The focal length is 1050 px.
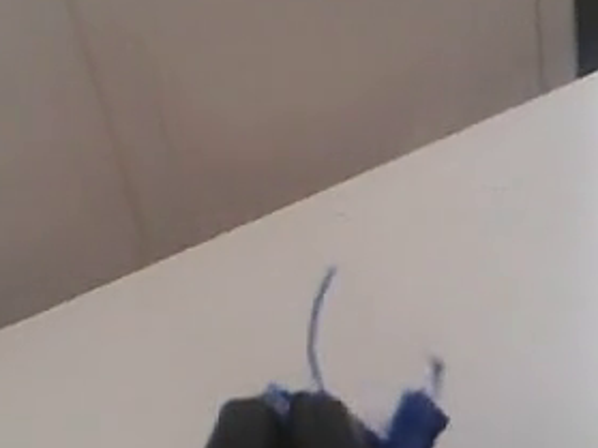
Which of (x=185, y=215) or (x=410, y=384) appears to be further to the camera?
(x=185, y=215)

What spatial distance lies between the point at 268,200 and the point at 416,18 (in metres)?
0.23

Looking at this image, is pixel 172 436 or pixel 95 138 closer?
pixel 172 436

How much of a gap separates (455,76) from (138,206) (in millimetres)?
360

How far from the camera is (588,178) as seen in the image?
2.606 feet

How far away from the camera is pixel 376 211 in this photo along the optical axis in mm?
809

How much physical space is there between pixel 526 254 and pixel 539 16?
0.46 metres

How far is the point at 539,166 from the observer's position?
2.696 ft

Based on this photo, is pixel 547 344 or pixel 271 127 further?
pixel 271 127

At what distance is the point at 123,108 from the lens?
0.89 meters

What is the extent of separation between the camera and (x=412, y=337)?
0.67m

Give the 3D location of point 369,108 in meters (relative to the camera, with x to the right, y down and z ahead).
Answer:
(0.069, -0.114, 1.033)

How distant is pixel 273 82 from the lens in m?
0.96

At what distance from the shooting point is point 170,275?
78.2cm

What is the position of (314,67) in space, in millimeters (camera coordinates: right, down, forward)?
(14, -146, 978)

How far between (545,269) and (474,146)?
0.18m

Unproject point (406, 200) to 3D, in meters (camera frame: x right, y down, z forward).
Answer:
(0.082, -0.018, 0.813)

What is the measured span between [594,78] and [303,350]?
0.42 metres

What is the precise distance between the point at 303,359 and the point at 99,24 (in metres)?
0.34

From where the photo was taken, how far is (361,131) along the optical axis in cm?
104.0

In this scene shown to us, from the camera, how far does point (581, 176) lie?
799 millimetres
